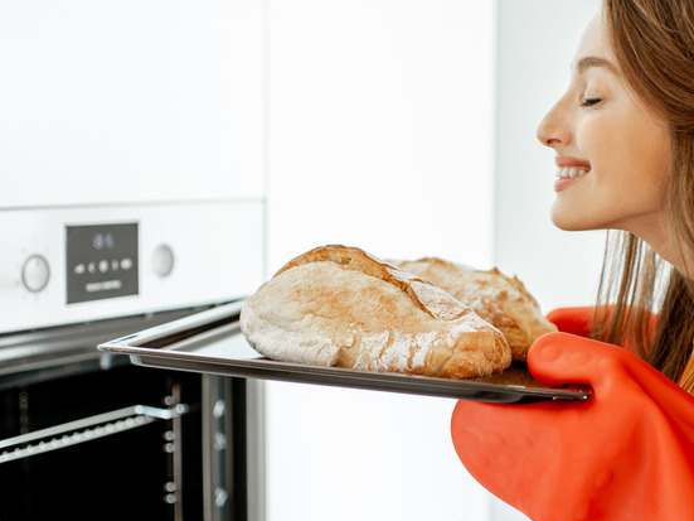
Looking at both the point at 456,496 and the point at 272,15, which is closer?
the point at 272,15

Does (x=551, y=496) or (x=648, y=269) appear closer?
(x=551, y=496)

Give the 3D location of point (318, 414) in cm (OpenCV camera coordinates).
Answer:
(-4, 24, 149)

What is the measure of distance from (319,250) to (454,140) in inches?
39.4

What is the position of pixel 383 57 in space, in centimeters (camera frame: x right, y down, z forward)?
(6, -34, 161)

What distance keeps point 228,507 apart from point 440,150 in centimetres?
79

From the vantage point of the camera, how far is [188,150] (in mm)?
1261

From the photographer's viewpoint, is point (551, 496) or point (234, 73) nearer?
point (551, 496)

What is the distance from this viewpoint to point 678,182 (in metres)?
0.80

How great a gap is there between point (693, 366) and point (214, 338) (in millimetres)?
454

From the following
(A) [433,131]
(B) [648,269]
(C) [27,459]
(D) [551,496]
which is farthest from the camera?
(A) [433,131]

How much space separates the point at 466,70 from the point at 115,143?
2.99ft

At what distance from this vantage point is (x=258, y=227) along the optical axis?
1.37 metres

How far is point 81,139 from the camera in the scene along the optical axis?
1135mm

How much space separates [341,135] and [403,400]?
48 cm

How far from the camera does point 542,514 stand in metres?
0.75

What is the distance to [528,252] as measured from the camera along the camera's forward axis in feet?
6.89

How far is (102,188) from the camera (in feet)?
3.82

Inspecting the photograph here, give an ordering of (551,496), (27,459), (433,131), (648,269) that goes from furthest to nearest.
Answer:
(433,131), (27,459), (648,269), (551,496)

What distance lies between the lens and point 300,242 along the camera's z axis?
4.71 feet

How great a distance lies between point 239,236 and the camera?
1.34 m

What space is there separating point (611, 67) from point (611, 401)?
312 millimetres

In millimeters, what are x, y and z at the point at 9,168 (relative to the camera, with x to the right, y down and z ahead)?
(-362, -99, 1067)
